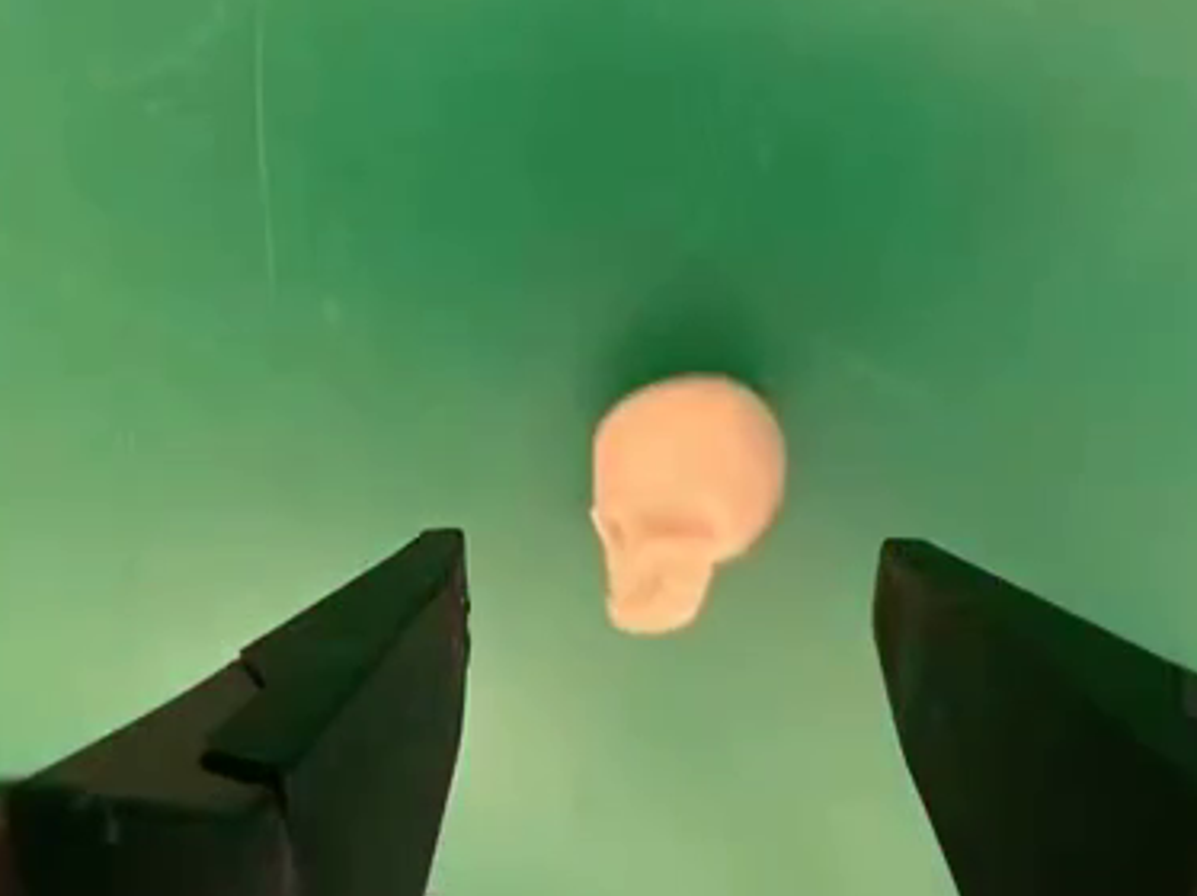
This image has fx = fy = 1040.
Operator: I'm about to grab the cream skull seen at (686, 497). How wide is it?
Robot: 2.2 centimeters
